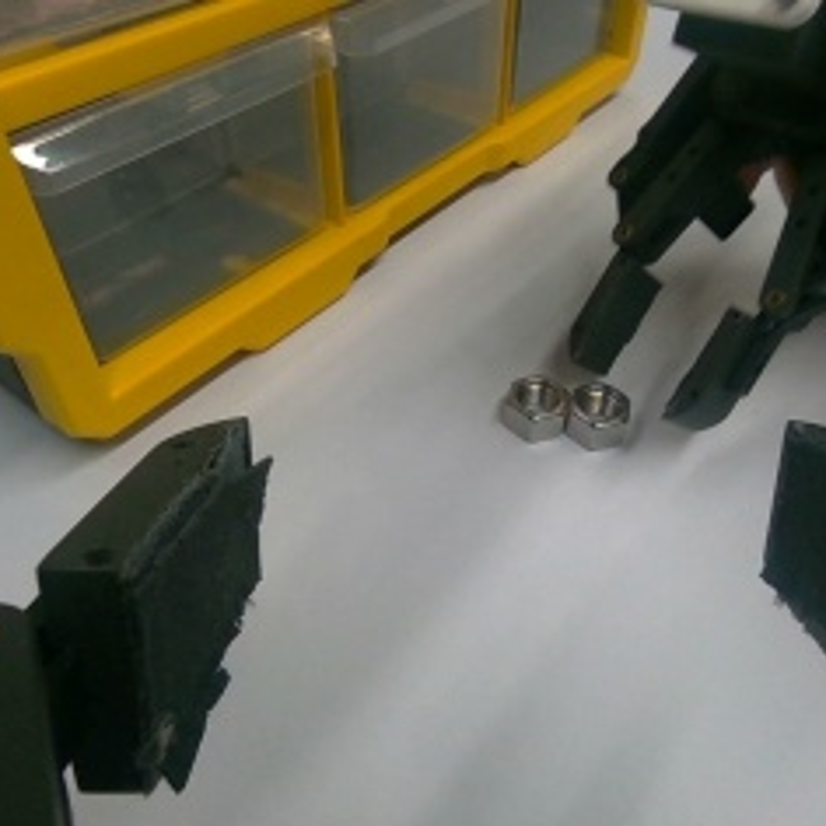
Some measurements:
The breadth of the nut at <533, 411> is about 0.9 inches.
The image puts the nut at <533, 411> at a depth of 10.3 inches.
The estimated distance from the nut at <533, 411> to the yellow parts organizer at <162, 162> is 5.6 inches.
